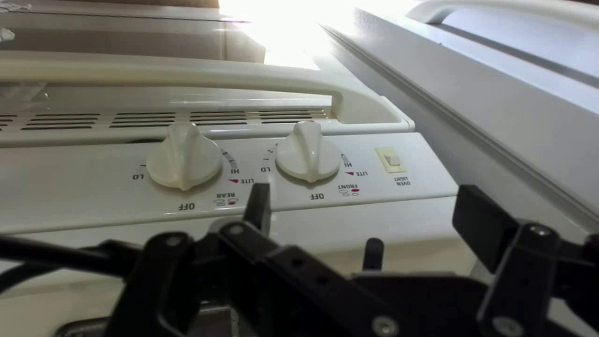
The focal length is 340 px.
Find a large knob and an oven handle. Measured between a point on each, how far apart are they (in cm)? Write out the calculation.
Large knob: pixel (184, 163), depth: about 22.5 cm
Oven handle: pixel (358, 106), depth: about 32.1 cm
Offset in the image plane: about 14.1 cm
Depth offset = 32.1 - 22.5 = 9.6 cm
Distance = sqrt(offset in the image plane^2 + depth offset^2) = sqrt(14.1^2 + 9.6^2) = 17.1 cm
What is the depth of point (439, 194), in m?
0.262
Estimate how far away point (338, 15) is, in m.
0.648
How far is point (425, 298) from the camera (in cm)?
9.0
